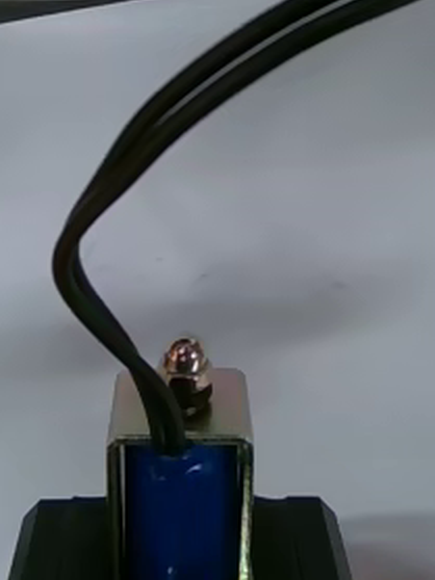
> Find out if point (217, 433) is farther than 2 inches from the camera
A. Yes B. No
A
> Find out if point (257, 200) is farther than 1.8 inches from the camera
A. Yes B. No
A
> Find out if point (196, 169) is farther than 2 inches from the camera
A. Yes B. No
A
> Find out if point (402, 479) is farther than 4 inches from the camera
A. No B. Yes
B
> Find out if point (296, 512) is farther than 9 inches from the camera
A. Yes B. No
B
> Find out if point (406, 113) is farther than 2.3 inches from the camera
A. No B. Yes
B
